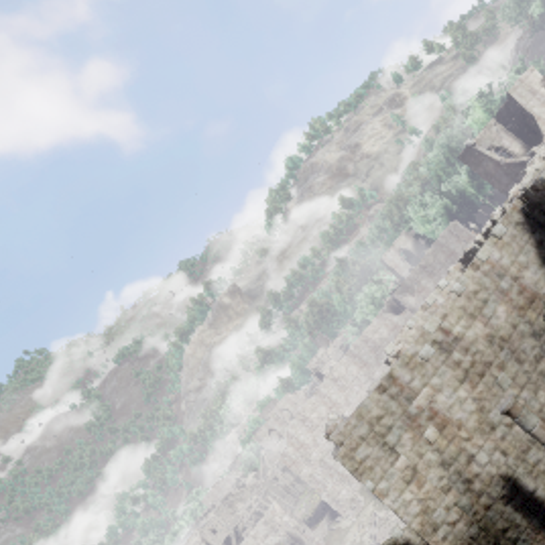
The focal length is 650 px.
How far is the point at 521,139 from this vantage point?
4629cm

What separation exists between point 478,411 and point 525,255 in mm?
5363

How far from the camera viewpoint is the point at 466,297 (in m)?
20.7

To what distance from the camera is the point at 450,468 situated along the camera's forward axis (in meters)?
19.7

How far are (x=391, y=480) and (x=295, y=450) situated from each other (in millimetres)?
50666

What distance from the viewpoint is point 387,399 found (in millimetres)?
20197

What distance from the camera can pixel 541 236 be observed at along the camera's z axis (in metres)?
20.8

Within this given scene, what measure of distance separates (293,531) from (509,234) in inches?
2024

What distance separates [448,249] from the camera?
6869 centimetres

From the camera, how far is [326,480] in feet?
223

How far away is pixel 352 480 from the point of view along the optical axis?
222 ft

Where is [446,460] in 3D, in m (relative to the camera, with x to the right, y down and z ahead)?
(5.39, 5.66, 19.72)

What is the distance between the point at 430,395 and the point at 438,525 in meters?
3.64

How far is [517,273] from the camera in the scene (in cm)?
2065

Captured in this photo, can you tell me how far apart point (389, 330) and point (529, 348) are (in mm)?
48842

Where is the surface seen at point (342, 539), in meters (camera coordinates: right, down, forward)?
(7.34, 24.82, 64.21)

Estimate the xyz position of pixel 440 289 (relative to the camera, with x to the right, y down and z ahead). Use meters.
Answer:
(8.13, 0.80, 30.36)
